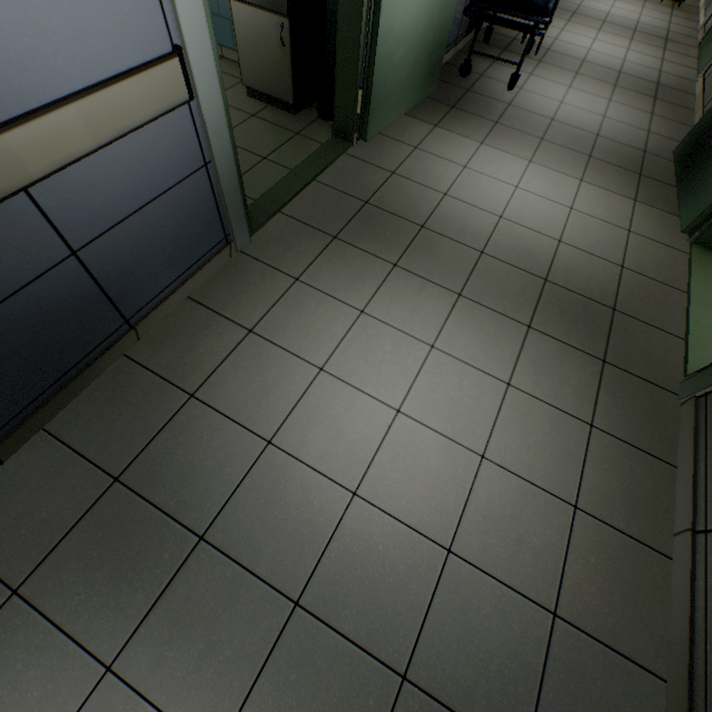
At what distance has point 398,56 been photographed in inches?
118

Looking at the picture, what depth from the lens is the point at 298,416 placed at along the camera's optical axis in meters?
1.91

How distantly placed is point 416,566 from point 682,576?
1216mm

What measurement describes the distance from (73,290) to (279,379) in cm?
102

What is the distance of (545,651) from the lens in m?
1.48

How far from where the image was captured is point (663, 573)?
5.50ft

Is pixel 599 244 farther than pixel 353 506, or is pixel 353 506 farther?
pixel 599 244

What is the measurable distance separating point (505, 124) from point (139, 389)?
13.9ft

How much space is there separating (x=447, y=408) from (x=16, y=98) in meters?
2.14

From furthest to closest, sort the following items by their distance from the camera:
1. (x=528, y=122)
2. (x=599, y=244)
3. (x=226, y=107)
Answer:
(x=528, y=122), (x=599, y=244), (x=226, y=107)

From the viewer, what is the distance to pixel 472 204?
3.01m

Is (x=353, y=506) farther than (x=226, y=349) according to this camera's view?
No

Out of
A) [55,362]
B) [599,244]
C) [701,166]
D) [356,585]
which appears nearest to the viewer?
[356,585]

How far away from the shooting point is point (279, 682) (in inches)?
53.4

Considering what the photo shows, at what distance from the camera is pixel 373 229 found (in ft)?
8.95

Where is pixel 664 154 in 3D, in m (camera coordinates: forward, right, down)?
(3.77, 3.27, -2.14)

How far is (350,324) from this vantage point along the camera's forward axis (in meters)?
2.25

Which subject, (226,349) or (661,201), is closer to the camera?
(226,349)

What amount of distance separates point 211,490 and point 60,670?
0.76 meters

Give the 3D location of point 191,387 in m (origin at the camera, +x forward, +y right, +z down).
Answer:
(1.93, -0.89, 0.17)

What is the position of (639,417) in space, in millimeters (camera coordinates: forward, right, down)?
(2096, 1667, 363)

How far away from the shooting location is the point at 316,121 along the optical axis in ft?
11.3

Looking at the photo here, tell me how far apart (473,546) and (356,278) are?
5.63 feet
